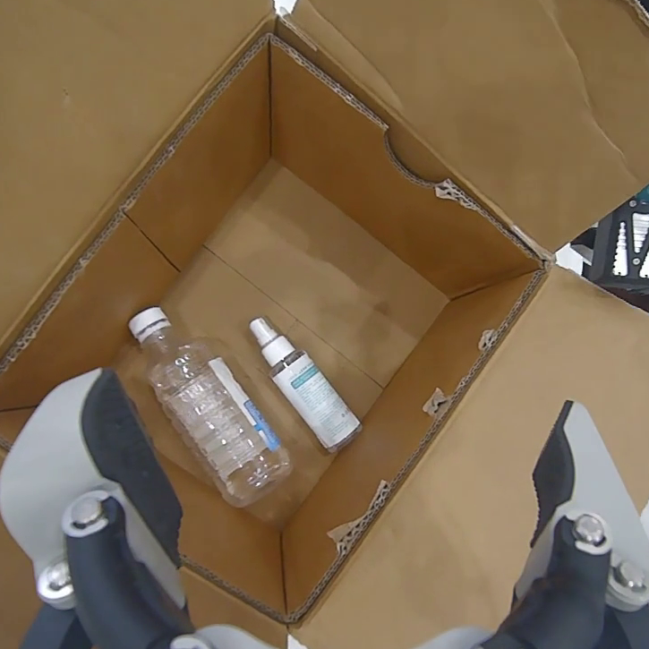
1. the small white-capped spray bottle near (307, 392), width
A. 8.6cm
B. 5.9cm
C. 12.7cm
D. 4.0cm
D.
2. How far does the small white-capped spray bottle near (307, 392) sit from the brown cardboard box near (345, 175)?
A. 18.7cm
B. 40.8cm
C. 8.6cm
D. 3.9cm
A.
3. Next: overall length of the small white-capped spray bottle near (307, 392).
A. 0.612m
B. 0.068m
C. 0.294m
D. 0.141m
D.
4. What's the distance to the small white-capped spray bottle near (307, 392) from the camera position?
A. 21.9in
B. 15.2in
B.
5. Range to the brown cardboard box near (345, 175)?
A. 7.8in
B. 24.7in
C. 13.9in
C.
